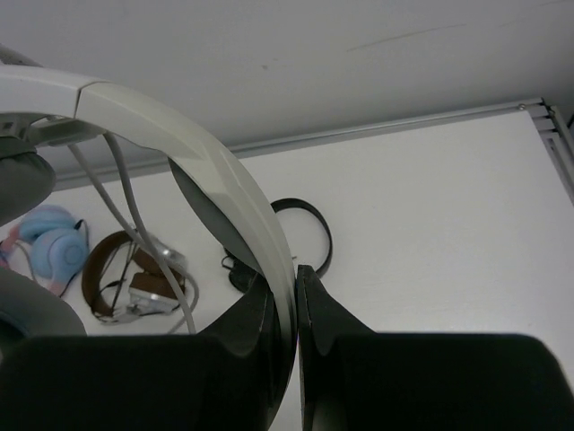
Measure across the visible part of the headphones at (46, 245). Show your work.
True size: about 11.8 cm
Edges: (32, 272), (66, 210)
Apparent size = sqrt((66 - 32)^2 + (272 - 210)^2) = 71 px
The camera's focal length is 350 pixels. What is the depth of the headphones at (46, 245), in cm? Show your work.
Distance = focal length * true size / apparent size = 350 * 11.8 / 71 = 58.2 cm
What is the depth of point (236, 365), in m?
0.05
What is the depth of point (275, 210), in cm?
60.1
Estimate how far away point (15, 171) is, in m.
0.11
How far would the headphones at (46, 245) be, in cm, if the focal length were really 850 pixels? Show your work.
Distance = focal length * true size / apparent size = 850 * 11.8 / 71 = 141.3 cm
